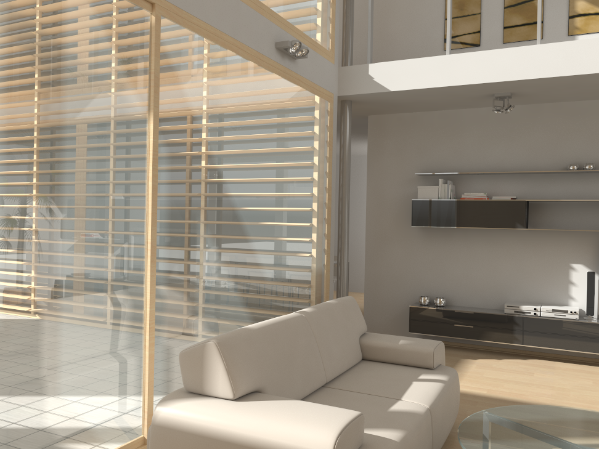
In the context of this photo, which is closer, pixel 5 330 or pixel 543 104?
pixel 5 330

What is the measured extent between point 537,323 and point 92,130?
4681 mm

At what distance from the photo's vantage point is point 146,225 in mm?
3223

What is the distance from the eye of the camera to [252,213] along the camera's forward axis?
13.9 ft

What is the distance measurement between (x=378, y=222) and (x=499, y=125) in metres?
1.75

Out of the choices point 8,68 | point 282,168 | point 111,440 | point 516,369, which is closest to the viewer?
point 8,68

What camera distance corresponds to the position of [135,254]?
314 centimetres

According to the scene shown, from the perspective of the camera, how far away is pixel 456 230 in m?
6.22

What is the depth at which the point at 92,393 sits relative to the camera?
2883 millimetres

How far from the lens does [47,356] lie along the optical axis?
104 inches

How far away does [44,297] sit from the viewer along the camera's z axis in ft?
8.55

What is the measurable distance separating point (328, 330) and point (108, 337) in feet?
4.25

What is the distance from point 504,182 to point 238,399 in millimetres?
4506

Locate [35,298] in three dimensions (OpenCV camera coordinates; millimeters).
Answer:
(-1236, 346, 2564)

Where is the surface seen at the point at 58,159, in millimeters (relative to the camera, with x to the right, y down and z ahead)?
(-1169, -314, 2661)

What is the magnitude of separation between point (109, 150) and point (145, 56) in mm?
634

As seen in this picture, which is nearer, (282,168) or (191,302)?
(191,302)

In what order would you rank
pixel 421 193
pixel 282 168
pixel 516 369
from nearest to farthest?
pixel 282 168, pixel 516 369, pixel 421 193

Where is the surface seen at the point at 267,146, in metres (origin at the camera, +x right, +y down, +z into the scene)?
(-0.26, -0.63, 4.42)

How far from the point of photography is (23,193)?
249 cm

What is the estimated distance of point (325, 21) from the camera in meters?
5.37

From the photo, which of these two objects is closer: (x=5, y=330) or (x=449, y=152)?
(x=5, y=330)

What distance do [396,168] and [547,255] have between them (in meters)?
1.93
